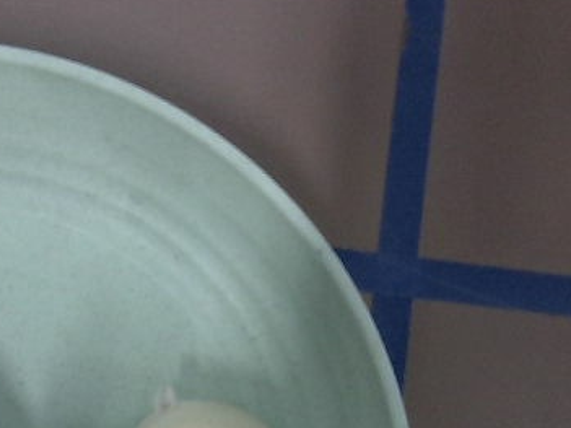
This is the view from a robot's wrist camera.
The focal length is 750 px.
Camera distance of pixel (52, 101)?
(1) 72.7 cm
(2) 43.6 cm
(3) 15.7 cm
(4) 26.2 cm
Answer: (3) 15.7 cm
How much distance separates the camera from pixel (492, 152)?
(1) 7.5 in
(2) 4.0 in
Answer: (1) 7.5 in
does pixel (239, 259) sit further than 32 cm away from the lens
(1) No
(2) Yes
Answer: (1) No
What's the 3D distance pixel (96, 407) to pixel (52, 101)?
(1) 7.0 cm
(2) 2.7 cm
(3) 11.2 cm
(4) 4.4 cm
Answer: (1) 7.0 cm
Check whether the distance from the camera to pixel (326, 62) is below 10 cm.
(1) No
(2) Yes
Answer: (1) No
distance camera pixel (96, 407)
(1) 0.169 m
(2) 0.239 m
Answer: (1) 0.169 m
